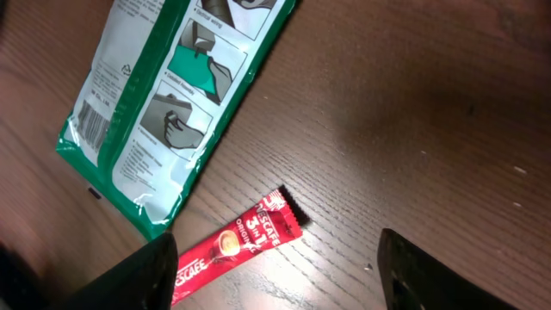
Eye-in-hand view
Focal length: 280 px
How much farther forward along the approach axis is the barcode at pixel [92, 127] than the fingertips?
About 5.6 inches, forward only.
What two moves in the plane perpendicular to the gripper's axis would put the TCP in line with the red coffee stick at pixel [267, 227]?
Shift 0.2 inches to the left and 1.9 inches down.
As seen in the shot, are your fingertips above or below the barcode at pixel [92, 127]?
In the shot, the fingertips are below the barcode at pixel [92, 127].
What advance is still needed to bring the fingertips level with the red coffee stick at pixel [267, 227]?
2.9 inches or so.
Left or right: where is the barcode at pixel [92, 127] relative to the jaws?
The barcode at pixel [92, 127]? left.
